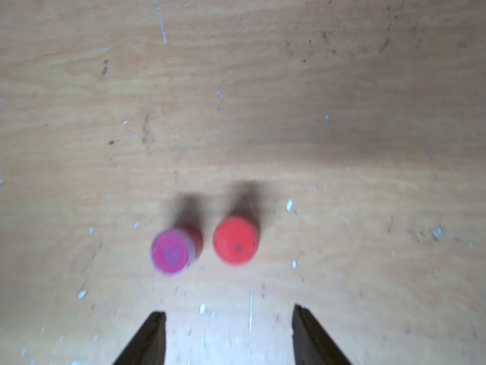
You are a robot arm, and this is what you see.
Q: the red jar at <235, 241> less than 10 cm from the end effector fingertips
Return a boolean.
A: true
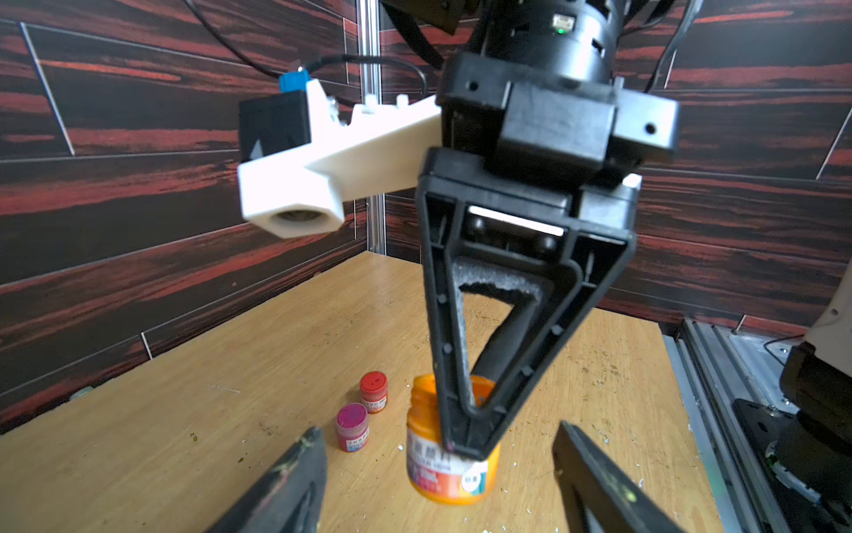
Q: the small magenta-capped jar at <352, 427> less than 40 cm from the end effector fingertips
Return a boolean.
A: true
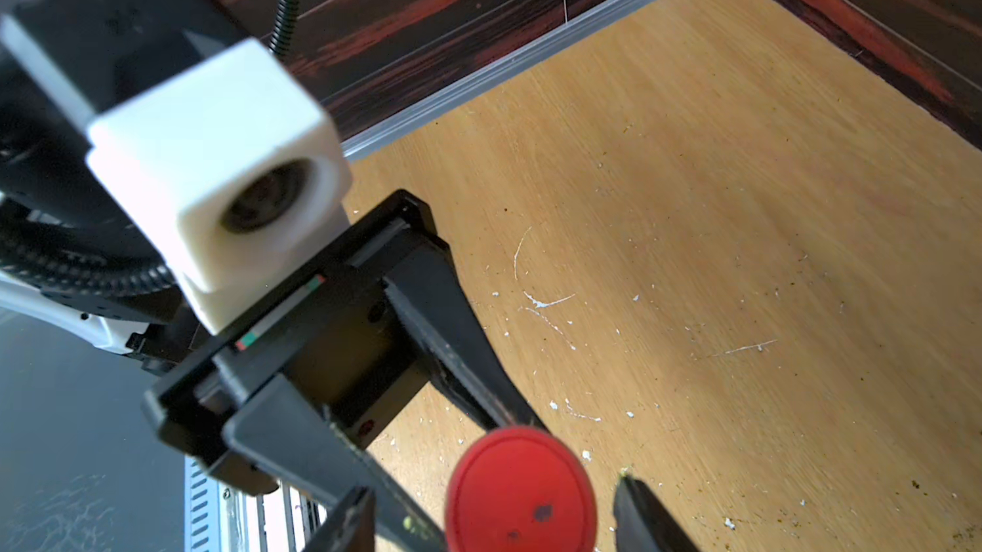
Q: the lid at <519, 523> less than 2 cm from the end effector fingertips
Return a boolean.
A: true
